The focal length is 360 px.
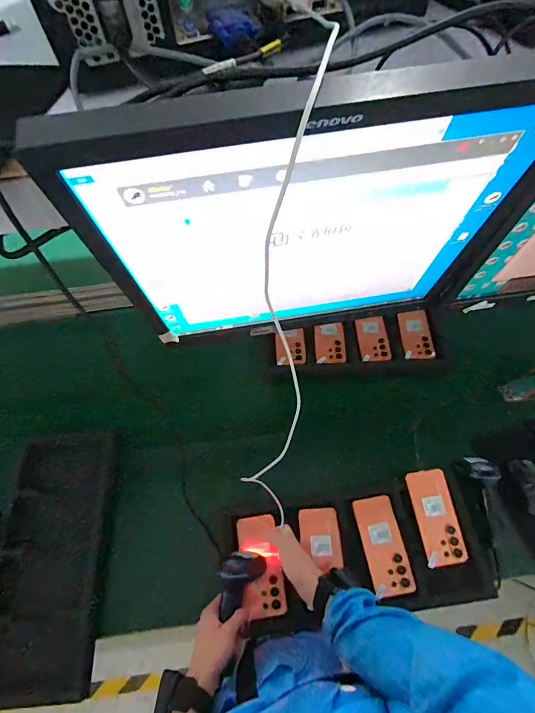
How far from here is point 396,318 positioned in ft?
3.286

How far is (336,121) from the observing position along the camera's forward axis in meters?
0.217

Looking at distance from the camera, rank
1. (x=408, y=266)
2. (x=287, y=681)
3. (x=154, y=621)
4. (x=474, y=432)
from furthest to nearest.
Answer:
(x=474, y=432), (x=154, y=621), (x=287, y=681), (x=408, y=266)

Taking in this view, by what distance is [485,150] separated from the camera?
26.3 cm

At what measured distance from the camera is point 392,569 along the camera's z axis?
682 millimetres

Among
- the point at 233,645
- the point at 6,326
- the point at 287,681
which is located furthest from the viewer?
the point at 6,326

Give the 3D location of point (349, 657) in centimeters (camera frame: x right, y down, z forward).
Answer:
(10.0, 36.8, 43.9)

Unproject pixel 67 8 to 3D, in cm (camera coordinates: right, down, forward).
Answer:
(-15.4, -26.7, 27.6)

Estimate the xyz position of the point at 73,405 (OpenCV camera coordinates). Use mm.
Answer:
(-491, 125, 906)

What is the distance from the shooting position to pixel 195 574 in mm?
753

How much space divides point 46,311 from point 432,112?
4.050ft

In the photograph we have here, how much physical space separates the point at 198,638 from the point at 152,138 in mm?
653

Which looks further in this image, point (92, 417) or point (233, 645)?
point (92, 417)

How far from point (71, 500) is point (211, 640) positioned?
18.37 inches

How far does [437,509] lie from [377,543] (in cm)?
13.8

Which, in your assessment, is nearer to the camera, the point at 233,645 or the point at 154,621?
the point at 233,645

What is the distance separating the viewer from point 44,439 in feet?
2.862

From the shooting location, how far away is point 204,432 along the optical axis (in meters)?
0.883

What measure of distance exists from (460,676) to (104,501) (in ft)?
2.336

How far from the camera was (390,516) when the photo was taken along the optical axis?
2.366ft

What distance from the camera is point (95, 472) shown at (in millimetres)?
833

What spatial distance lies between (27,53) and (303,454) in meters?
0.780

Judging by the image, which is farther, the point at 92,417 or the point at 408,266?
the point at 92,417
